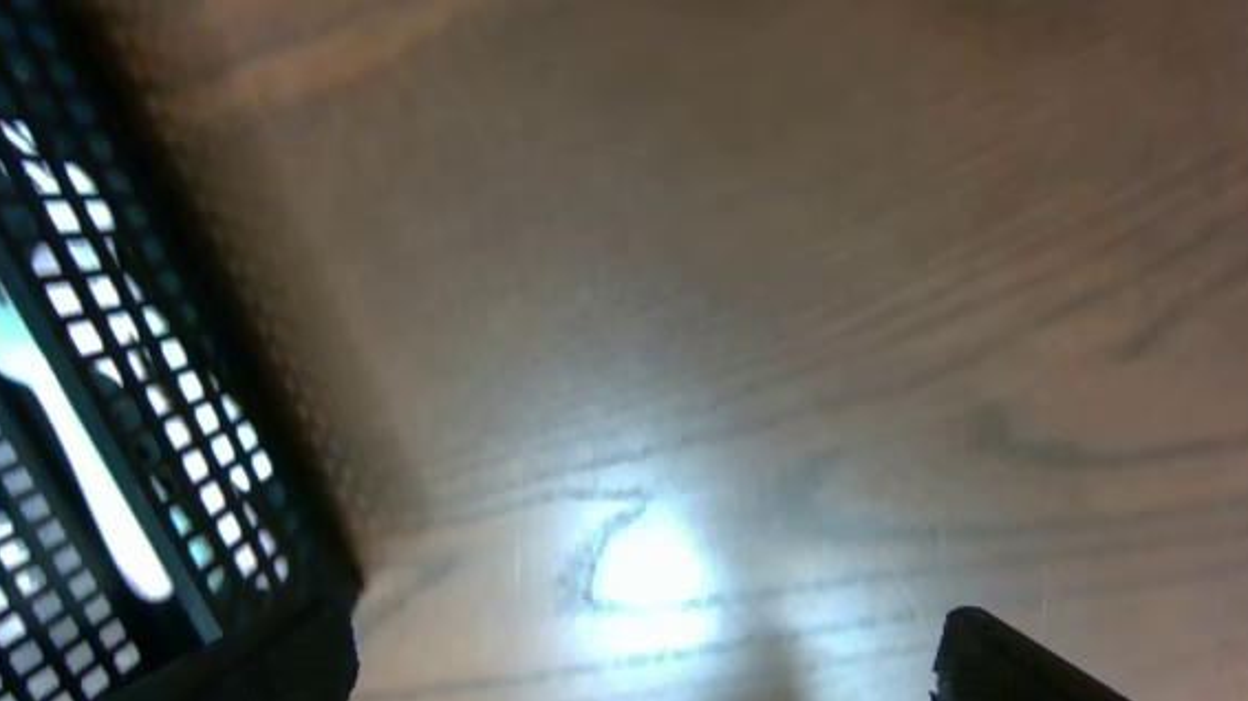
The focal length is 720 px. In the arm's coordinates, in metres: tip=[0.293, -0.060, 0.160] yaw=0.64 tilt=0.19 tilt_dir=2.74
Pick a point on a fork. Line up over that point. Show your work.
Fork: pixel (1, 333)
Going straight down, the gripper lands at: (687, 364)
Gap right in the image: about -0.264 m
Gap up in the image: about 0.008 m
Image right, in the arm's axes = (cos(yaw), sin(yaw)) = (cos(0.64), sin(0.64)) = (0.802, 0.597)
Image up, in the arm's axes = (-sin(yaw), cos(yaw)) = (-0.597, 0.802)
Move = gap right * image right + gap up * image up = -0.264 * (0.802, 0.597) + 0.008 * (-0.597, 0.802) = (-0.217, -0.151) m
Target = tip + move = (0.293, -0.060) + (-0.217, -0.151) = (0.076, -0.211) m
Distance to move = sqrt((-0.217)^2 + (-0.151)^2) = 0.264 m
Lined up before the move (within 0.02 m)? 0.264 >= 0.02, so no
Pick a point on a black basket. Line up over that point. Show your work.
Black basket: pixel (76, 660)
Going straight down, the gripper lands at: (687, 364)
Gap right in the image: about -0.240 m
Gap up in the image: about -0.119 m
Image right, in the arm's axes = (cos(yaw), sin(yaw)) = (cos(0.64), sin(0.64)) = (0.802, 0.597)
Image up, in the arm's axes = (-sin(yaw), cos(yaw)) = (-0.597, 0.802)
Move = gap right * image right + gap up * image up = -0.240 * (0.802, 0.597) + (-0.119) * (-0.597, 0.802) = (-0.121, -0.239) m
Target = tip + move = (0.293, -0.060) + (-0.121, -0.239) = (0.172, -0.299) m
Distance to move = sqrt((-0.121)^2 + (-0.239)^2) = 0.268 m
Lined up before the move (within 0.02 m)? 0.268 >= 0.02, so no
